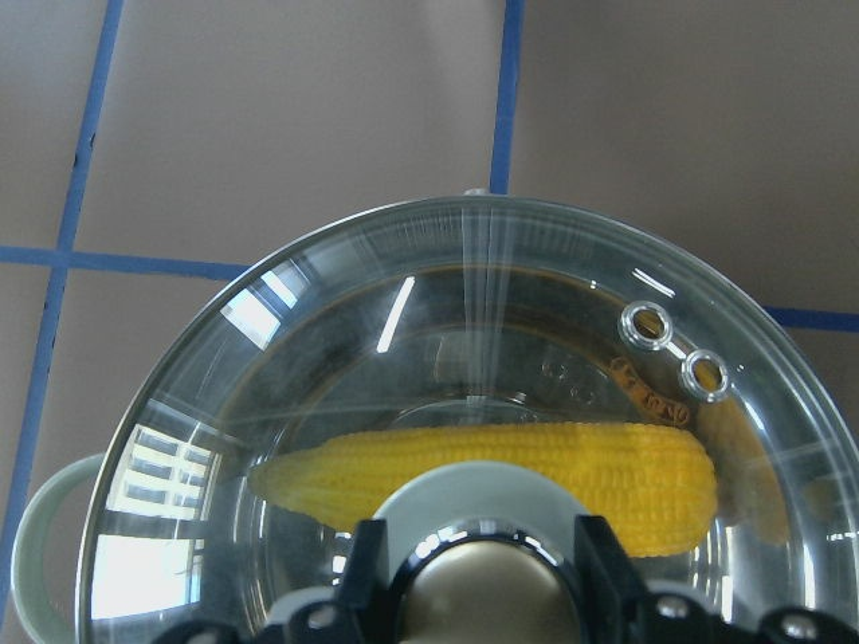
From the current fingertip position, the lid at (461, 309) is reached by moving 1mm to the left, 56mm up and 90mm forward.
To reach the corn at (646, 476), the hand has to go right.
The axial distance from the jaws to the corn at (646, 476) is 67mm.
